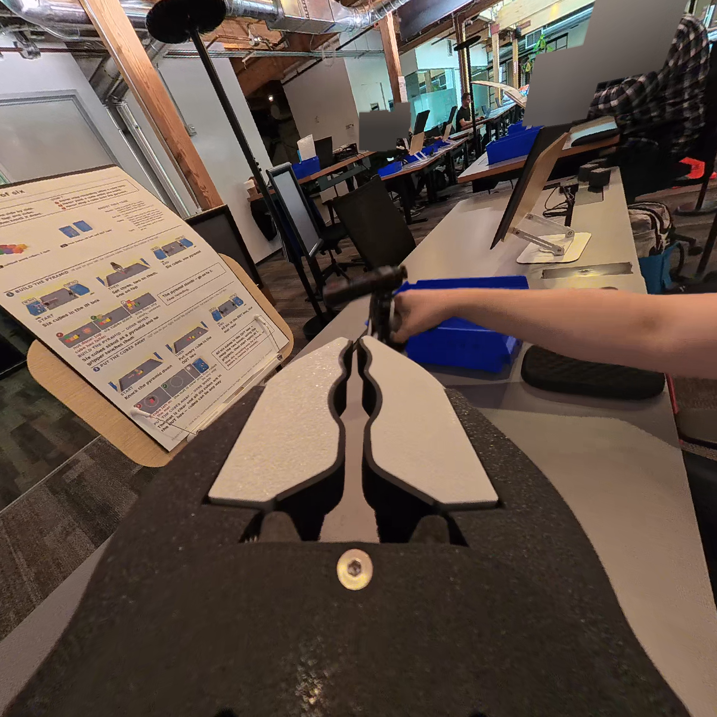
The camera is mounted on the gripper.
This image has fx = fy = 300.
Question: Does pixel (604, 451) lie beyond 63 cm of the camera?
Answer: No.

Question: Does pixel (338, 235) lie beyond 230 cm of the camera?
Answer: Yes.

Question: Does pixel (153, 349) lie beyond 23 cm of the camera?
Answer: Yes.

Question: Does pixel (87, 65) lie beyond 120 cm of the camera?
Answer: Yes.

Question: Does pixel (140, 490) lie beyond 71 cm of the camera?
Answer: Yes.

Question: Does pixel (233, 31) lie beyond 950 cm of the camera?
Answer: No.

